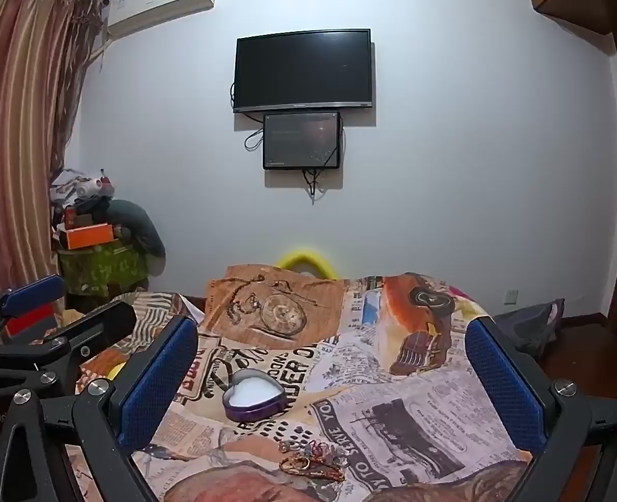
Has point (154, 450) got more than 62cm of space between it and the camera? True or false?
false
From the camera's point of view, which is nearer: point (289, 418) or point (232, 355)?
point (289, 418)
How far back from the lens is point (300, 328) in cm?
about 83.7cm
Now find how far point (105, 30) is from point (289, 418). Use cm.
about 268.2cm
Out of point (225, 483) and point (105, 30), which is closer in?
point (225, 483)
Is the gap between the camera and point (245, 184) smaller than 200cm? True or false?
true
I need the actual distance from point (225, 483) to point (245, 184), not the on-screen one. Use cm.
about 156.6cm
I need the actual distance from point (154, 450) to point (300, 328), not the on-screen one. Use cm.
about 54.1cm
